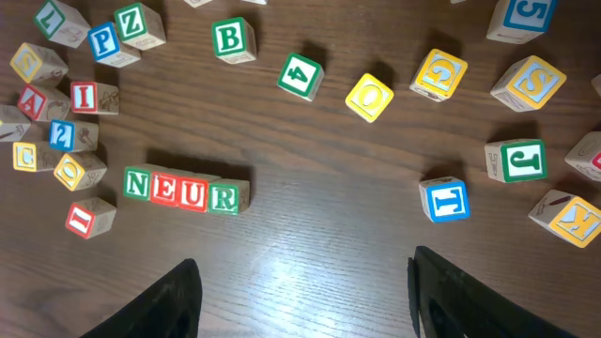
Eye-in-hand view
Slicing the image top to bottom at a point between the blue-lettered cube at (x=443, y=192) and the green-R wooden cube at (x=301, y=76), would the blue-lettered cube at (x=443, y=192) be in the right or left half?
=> right
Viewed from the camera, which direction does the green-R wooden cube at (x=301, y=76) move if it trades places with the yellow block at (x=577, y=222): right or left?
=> right
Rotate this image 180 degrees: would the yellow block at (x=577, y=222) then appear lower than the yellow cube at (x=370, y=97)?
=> no
